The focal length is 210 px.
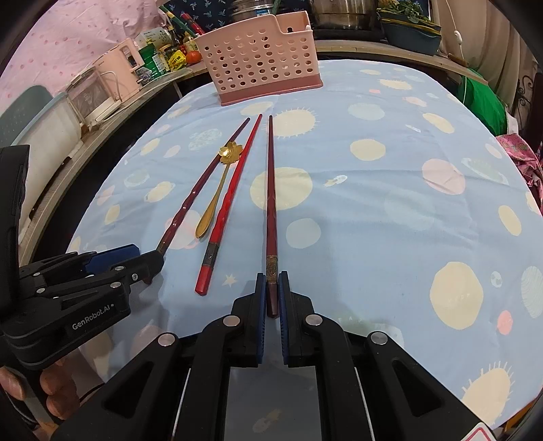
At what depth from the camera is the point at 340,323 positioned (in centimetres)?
10.7

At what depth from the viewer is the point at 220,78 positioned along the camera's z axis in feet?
0.935

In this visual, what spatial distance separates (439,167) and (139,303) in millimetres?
296

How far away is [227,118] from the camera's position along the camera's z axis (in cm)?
28.5

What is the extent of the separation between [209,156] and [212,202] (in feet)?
0.264

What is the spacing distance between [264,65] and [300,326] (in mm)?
351

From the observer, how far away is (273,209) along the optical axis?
16.1 centimetres

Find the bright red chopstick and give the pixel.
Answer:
(226, 205)

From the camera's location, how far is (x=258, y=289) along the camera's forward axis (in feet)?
0.335

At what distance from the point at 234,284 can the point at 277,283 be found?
3.0 centimetres

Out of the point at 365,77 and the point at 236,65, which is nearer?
the point at 236,65

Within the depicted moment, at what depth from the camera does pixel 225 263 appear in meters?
0.147

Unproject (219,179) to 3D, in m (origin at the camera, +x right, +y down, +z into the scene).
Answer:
(-0.054, -0.049, 0.203)

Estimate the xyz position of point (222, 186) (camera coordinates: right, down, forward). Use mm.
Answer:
(-48, -40, 195)

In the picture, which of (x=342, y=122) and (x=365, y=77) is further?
(x=365, y=77)

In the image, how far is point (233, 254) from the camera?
14.9cm

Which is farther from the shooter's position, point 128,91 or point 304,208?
point 128,91

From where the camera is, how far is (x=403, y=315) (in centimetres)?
9.8
